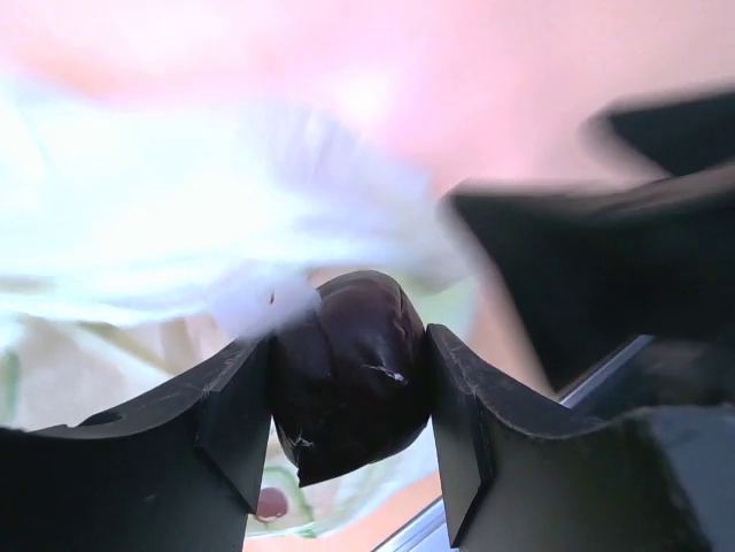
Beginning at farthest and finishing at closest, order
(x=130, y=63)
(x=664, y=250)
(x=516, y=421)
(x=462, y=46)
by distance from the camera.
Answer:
(x=462, y=46) > (x=130, y=63) > (x=664, y=250) > (x=516, y=421)

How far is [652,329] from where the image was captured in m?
0.111

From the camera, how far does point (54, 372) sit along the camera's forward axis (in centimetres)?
26.8

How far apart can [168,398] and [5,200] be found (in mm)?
243

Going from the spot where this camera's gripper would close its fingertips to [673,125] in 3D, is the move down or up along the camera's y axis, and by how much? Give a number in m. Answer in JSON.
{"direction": "up", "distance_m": 0.077}

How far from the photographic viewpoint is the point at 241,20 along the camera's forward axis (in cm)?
26.8

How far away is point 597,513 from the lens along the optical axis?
0.146ft

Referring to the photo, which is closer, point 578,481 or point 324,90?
point 578,481

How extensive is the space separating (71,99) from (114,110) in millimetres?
22

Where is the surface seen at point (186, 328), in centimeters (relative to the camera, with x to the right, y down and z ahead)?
(-11.5, 2.9, 28.0)

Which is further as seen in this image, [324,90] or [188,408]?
[324,90]

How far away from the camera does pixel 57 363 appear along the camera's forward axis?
268 mm

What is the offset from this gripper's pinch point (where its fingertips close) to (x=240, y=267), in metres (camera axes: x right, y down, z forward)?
(-0.075, -0.026, 0.131)

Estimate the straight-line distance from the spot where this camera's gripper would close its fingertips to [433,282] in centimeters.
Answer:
16.7

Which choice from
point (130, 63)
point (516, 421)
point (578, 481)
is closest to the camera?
point (578, 481)

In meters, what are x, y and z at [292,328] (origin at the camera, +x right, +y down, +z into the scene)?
(-0.022, 0.013, 0.125)

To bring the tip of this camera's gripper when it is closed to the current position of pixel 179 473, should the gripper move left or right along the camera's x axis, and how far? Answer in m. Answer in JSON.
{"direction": "left", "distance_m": 0.025}

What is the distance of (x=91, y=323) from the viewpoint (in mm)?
268

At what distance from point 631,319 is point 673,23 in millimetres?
340

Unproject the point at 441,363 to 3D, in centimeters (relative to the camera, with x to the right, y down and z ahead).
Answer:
(1.8, 2.1, 11.5)

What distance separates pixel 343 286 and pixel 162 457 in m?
0.076

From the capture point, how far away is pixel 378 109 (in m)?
0.293

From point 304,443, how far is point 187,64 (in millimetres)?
244

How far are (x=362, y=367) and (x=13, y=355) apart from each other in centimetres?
25.5

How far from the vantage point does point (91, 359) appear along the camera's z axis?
272 millimetres

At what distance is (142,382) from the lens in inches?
11.00

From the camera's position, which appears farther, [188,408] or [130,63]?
[130,63]
